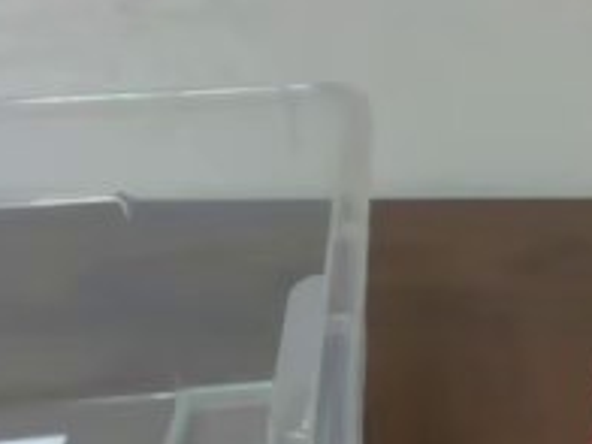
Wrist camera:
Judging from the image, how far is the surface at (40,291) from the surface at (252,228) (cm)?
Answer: 8.0
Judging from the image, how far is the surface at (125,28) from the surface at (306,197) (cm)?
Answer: 25.8
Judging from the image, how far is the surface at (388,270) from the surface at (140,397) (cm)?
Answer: 16.6
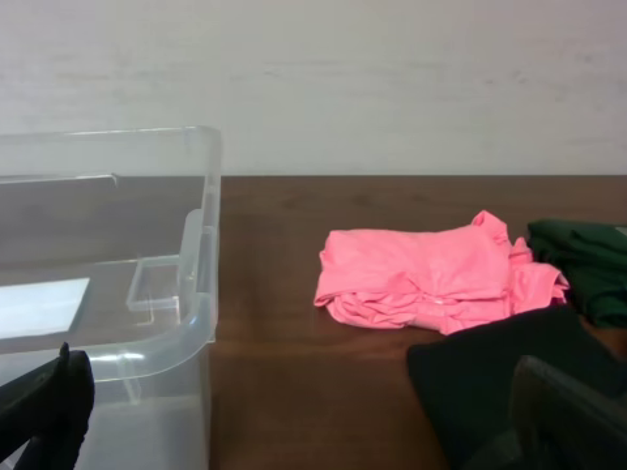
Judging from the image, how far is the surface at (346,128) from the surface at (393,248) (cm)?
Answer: 25.2
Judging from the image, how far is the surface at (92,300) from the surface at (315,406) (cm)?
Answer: 21.1
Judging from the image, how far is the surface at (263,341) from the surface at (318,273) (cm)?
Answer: 10.2
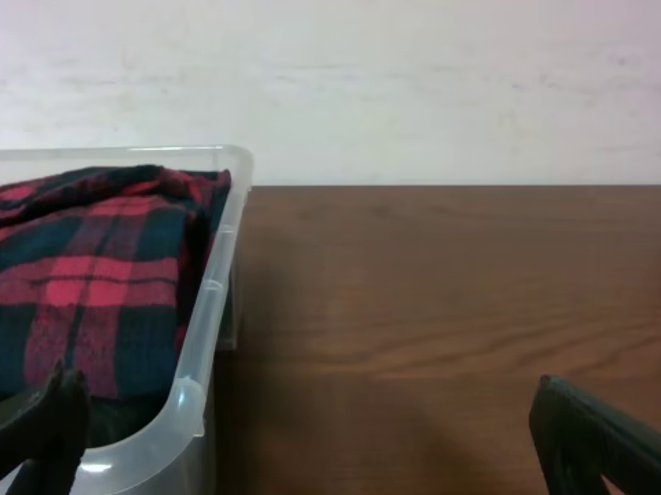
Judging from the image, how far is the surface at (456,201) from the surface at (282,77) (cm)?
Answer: 26.6
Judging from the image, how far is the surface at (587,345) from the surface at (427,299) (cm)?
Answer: 12.7
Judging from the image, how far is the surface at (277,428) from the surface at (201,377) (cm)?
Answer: 15.1
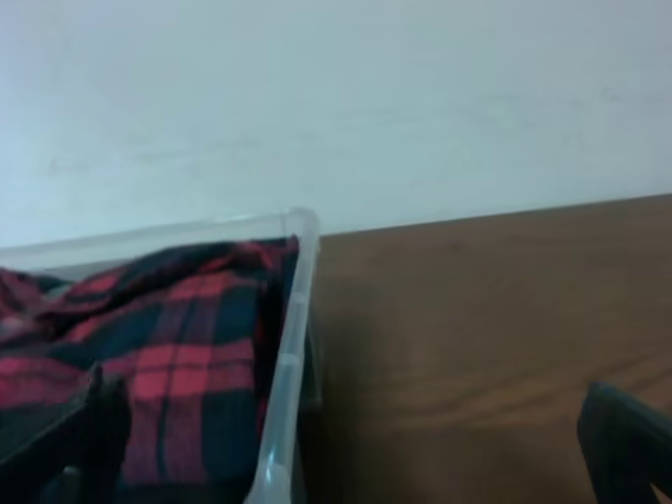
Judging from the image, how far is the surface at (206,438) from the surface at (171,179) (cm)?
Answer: 49.4
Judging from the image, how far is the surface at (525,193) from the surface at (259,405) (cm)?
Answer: 51.9
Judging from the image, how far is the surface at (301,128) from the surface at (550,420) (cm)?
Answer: 41.4
